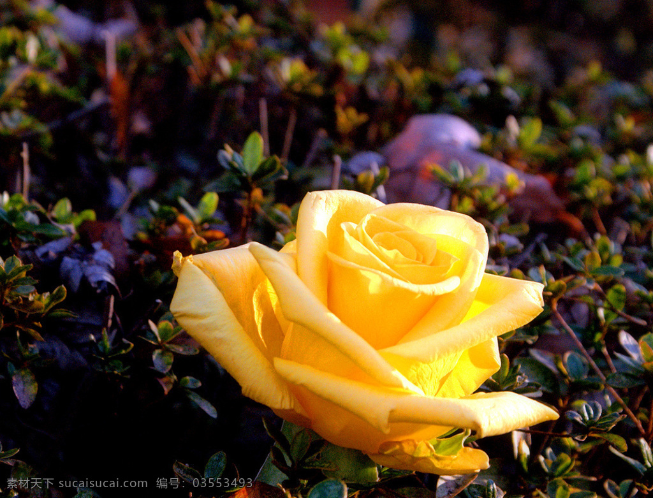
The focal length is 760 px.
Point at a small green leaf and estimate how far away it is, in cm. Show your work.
Position in the image: (347, 465)
Edges: (320, 455), (378, 474)
Apparent span = √((378 - 320)² + (474 - 455)²) = 61 px
Real span ≈ 1.4 cm
Distance from the camera = focal length × real span / apparent span = 760 × 1.4 / 61 = 17.4 cm
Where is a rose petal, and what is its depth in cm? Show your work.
Position in the image: (413, 405)
Edges: (280, 374), (554, 419)
Apparent span = √((554 - 280)² + (419 - 374)²) = 278 px
Real span ≈ 5.7 cm
Distance from the camera = focal length × real span / apparent span = 760 × 5.7 / 278 = 15.6 cm
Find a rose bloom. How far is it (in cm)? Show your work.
Position in the image: (366, 326)
Edges: (175, 271), (557, 415)
Apparent span = √((557 - 175)² + (415 - 271)²) = 408 px
Real span ≈ 9.0 cm
Distance from the camera = focal length × real span / apparent span = 760 × 9.0 / 408 = 16.8 cm
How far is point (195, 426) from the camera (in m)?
0.216
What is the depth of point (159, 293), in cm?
22.7
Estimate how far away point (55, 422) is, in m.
0.213
